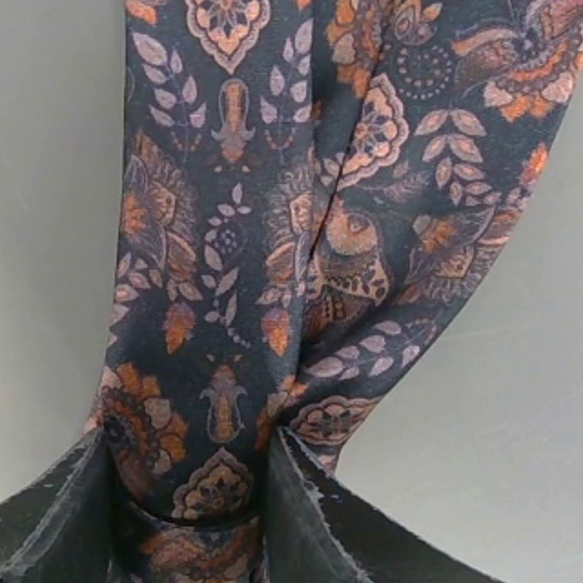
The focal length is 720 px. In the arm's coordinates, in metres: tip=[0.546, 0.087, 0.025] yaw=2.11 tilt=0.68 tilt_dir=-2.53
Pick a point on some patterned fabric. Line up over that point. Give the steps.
Patterned fabric: at (356, 62)
Going straight down, the gripper lands at: (190, 432)
Offset right in the picture ≈ 0.031 m
Offset up in the picture ≈ 0.073 m
Picture right, in the arm's axes = (cos(yaw), sin(yaw)) = (cos(2.11), sin(2.11)) = (-0.513, 0.858)
Picture up, in the arm's axes = (-sin(yaw), cos(yaw)) = (-0.858, -0.513)
Move = offset right * picture right + offset up * picture up = 0.031 * (-0.513, 0.858) + 0.073 * (-0.858, -0.513) = (-0.079, -0.011) m
Target = tip + move = (0.546, 0.087) + (-0.079, -0.011) = (0.467, 0.076) m
Length of the move = sqrt((-0.079)^2 + (-0.011)^2) = 0.080 m
Lined up already (within 0.02 m)? 0.080 >= 0.02, so no
